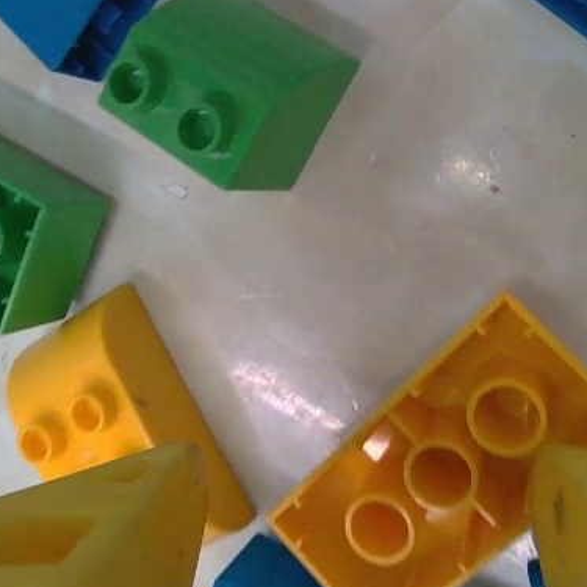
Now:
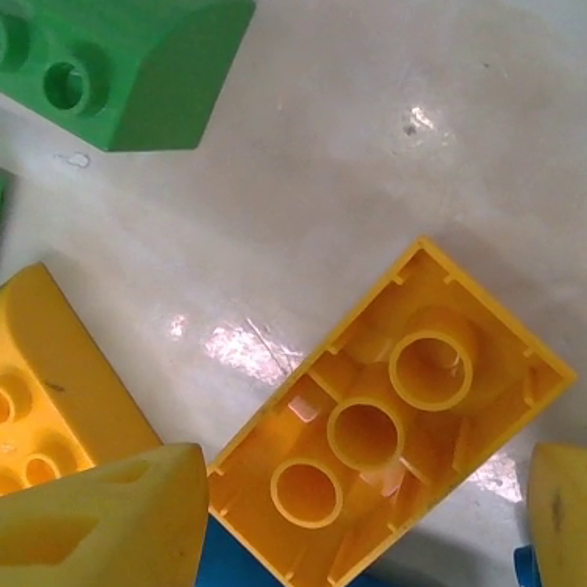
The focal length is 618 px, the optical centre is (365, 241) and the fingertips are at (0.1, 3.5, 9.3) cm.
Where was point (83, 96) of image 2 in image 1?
[213, 140]
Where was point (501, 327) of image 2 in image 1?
[578, 381]
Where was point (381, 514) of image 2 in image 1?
[447, 554]
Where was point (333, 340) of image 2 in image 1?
[415, 383]
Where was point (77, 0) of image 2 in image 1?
[212, 54]
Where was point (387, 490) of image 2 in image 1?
[453, 531]
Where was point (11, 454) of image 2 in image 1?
[92, 461]
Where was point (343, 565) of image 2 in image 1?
out of view
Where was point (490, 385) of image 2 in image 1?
[562, 434]
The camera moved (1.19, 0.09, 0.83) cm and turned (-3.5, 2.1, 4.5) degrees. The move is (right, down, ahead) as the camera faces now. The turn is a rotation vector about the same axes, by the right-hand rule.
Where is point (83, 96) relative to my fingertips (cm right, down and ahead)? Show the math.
Same point in image 1: (213, 140)
Lens distortion: small
Corrected for the turn = (213, 140) rotated by (3.5, -2.1, -4.5) degrees = (178, 113)
Shift in x = 178 - 83 = 95 px
Pixels from centre = 178 - 365 = -187 px
Depth = (focal length · move right - pixels from centre · move ahead) / shift = (618 · 1.19 - (-187) · 0.83) / 95 = (735.42 - (-155.21)) / 95 = 890.63 / 95 = 9.4 cm
Right of the camera = (x - centre x) · depth / focal length = (83 - 365) · 9.4 / 618 = -4.3 cm
Down from the camera = (y - centre y) · depth / focal length = (96 - 241) · 9.4 / 618 = -2.2 cm
From the fingertips = (right, down, depth) - fingertips = (-4.3, -2.2, 9.4) - (0.1, 3.5, 9.3) = (-4.4, -5.7, 0.1) cm
Between the fingers? no
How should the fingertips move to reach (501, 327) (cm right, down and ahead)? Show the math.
Same point in image 1: (578, 381)
Lens distortion: small
Corrected for the turn = (578, 381) rotated by (3.5, -2.1, -4.5) degrees = (559, 325)
Shift in x = 559 - 501 = 58 px
Pixels from centre = 559 - 365 = 194 px
Depth = (focal length · move right - pixels from centre · move ahead) / shift = (618 · 1.19 - 194 · 0.83) / 58 = (735.42 - 161.02) / 58 = 574.4 / 58 = 9.9 cm
Right of the camera = (x - centre x) · depth / focal length = (501 - 365) · 9.9 / 618 = 2.2 cm
Down from the camera = (y - centre y) · depth / focal length = (327 - 241) · 9.9 / 618 = 1.4 cm
From the fingertips = (right, down, depth) - fingertips = (2.2, 1.4, 9.9) - (0.1, 3.5, 9.3) = (2.1, -2.1, 0.6) cm
Between the fingers? maybe
